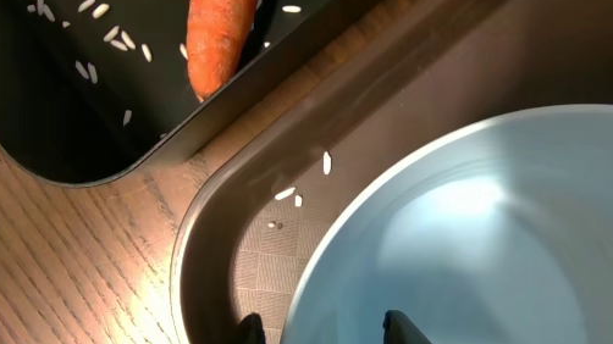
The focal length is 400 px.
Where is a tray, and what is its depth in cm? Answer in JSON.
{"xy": [6, 51], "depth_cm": 12.6}
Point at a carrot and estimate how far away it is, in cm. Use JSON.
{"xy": [231, 12], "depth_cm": 11.5}
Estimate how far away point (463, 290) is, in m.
0.121
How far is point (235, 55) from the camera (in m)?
0.121
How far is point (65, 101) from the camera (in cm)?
13.2
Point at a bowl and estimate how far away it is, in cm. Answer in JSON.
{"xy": [524, 236], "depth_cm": 11.6}
